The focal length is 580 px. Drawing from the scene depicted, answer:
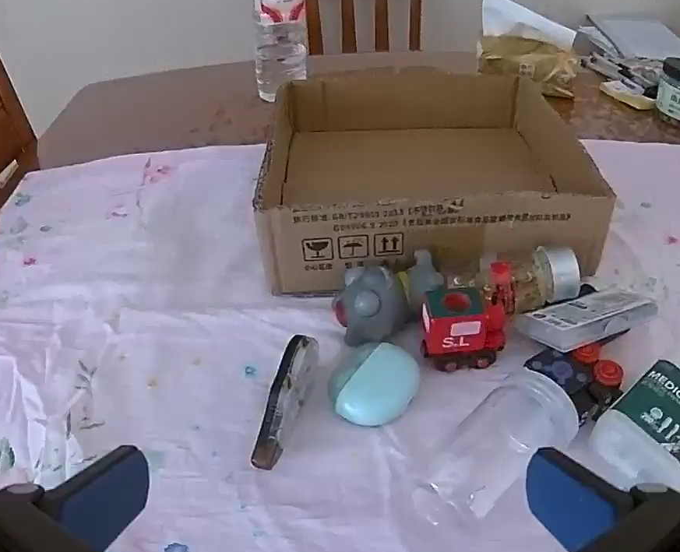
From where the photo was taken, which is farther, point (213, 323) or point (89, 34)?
point (89, 34)

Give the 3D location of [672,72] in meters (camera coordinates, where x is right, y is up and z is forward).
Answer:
(0.419, 0.266, 0.616)

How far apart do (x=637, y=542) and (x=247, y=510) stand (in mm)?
260

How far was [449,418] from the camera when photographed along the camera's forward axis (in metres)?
0.338

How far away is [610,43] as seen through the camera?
4.086 feet

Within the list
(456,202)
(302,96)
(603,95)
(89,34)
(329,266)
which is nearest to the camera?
(456,202)

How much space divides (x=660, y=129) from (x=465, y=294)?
484 millimetres

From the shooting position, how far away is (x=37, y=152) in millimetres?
657

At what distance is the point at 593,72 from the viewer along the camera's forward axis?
786mm

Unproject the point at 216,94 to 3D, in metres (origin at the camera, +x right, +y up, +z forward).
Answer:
(-0.164, 0.243, 0.735)

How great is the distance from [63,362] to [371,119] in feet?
1.270

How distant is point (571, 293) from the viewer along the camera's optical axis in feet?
1.221

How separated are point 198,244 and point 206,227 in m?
0.024

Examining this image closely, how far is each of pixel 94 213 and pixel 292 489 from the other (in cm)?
35.2

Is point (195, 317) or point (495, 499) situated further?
point (195, 317)

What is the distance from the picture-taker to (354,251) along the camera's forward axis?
0.398 m

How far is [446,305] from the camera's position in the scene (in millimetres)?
346

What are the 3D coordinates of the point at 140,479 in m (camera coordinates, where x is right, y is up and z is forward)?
(-0.047, -0.047, 0.124)

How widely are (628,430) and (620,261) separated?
203 millimetres

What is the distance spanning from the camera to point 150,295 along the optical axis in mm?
427

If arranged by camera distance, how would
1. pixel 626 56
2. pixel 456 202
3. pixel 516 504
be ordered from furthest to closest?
pixel 626 56 > pixel 456 202 > pixel 516 504

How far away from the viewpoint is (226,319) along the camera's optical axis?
0.408 metres

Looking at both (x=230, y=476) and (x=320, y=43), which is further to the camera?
(x=320, y=43)
